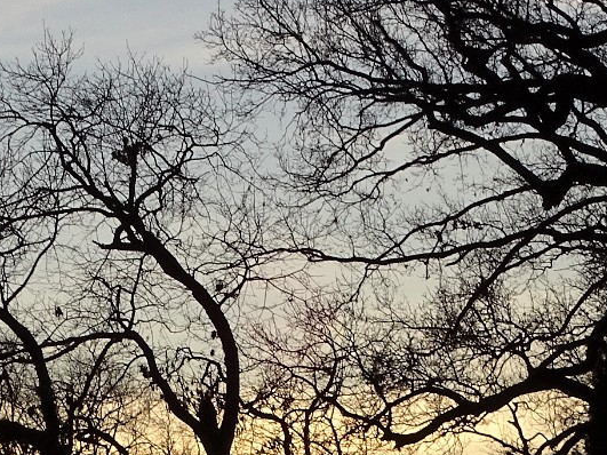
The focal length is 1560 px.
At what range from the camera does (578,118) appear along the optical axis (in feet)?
55.0

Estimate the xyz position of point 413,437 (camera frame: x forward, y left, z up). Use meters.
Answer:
(16.52, -1.16, -2.21)

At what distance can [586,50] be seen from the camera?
16720mm

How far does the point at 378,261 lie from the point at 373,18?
2646 millimetres

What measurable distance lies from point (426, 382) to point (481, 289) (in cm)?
117

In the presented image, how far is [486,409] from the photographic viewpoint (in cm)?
1623

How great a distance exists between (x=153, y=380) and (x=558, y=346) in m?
4.49

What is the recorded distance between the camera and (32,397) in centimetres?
1834

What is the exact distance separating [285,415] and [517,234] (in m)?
3.56

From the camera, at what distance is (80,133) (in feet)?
59.0

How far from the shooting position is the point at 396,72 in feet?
56.5

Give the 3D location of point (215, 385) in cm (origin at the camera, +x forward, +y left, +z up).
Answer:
(1761, 99, -179)

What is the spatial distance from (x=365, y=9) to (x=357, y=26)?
0.21 m

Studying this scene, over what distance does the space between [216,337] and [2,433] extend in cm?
271

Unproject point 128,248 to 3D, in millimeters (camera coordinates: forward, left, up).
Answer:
(17951, 2017, -239)

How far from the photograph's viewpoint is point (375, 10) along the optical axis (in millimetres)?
17375

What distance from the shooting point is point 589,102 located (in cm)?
1663

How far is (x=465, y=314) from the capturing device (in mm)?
16310
